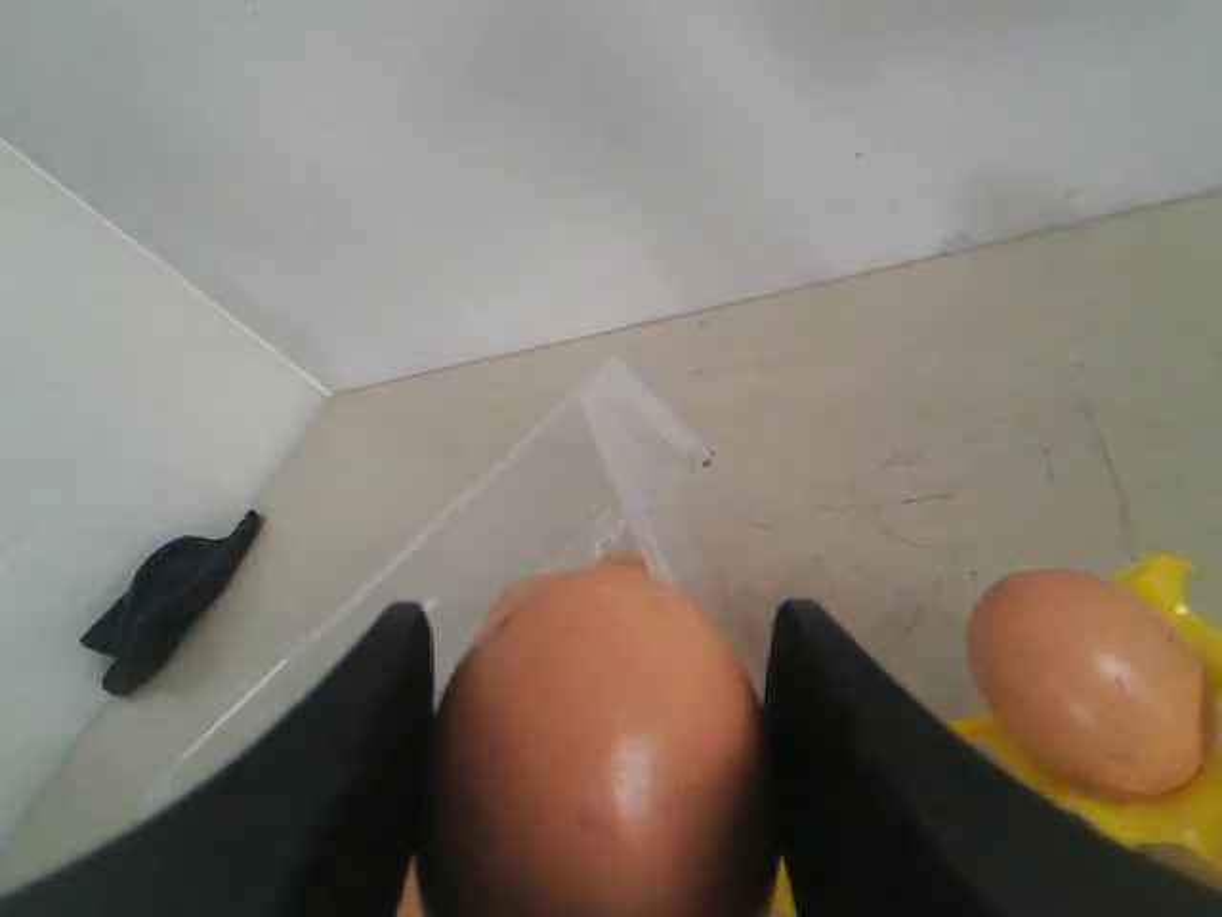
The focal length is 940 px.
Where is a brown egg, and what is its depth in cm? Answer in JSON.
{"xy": [1079, 667], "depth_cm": 19.8}
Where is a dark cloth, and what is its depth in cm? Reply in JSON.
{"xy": [188, 572], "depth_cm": 94.0}
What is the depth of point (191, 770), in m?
0.501
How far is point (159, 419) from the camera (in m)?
1.003
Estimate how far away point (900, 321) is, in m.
0.431
